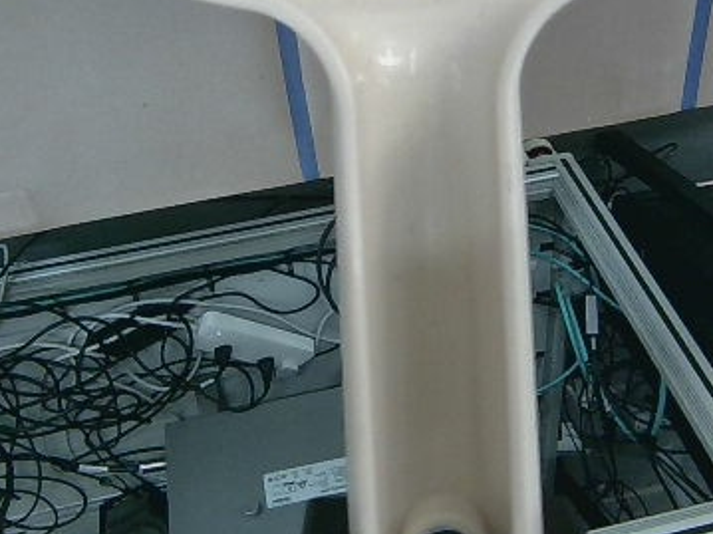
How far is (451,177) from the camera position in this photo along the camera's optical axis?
0.15 meters

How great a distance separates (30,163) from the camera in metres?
0.54

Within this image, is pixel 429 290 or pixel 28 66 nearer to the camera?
pixel 429 290

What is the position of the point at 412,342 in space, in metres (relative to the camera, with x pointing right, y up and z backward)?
(0.009, -0.012, -0.151)

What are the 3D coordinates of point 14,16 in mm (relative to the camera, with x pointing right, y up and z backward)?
(-180, 132, -485)

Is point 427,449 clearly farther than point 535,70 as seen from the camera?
No

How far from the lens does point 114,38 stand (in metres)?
0.51

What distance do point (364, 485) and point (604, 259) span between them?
77.1cm

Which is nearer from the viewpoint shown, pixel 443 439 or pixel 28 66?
pixel 443 439

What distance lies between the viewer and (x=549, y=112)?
1.908ft

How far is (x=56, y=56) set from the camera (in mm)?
503

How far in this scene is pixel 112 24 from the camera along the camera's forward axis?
1.645ft

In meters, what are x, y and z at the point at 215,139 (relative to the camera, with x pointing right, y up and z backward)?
(-0.085, 0.076, -0.553)

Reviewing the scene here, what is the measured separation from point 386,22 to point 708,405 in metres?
0.68

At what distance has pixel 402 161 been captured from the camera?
0.15 meters

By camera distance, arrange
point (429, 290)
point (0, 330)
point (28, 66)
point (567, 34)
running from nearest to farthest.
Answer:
point (429, 290) → point (28, 66) → point (567, 34) → point (0, 330)

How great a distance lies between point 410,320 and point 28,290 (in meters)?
0.80

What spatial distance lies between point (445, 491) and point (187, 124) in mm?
427

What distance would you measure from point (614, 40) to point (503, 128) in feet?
1.48

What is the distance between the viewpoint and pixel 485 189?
146 mm

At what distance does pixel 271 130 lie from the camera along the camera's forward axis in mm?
558

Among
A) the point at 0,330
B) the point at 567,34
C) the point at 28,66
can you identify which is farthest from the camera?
the point at 0,330

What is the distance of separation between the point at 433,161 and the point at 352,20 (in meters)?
0.03
